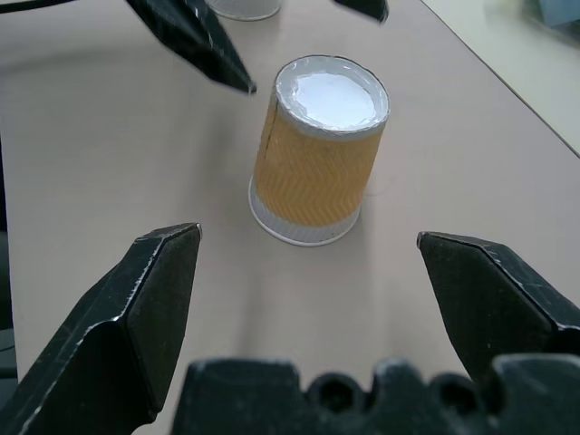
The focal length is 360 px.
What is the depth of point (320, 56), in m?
0.18
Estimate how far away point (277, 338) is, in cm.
17.5
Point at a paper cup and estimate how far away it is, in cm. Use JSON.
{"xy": [329, 109], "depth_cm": 16.2}
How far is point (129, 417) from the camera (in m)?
0.06
